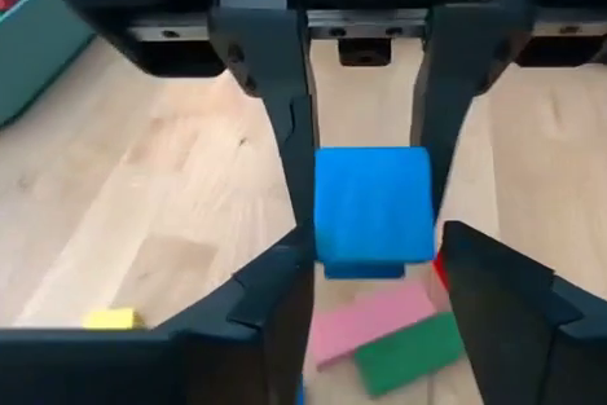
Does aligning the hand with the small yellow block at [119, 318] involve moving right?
no
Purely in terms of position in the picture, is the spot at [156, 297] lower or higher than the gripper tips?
lower
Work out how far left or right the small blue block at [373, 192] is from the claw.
0.001 m to the left
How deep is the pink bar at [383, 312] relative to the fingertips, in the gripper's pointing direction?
0.103 m
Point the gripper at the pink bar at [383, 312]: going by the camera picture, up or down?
down
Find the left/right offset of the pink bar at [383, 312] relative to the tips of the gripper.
0.016 m to the right
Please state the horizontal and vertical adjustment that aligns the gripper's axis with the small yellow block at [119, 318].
0.129 m to the left, 0.095 m down
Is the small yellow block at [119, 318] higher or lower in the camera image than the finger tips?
lower
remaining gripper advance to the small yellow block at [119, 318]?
0.090 m
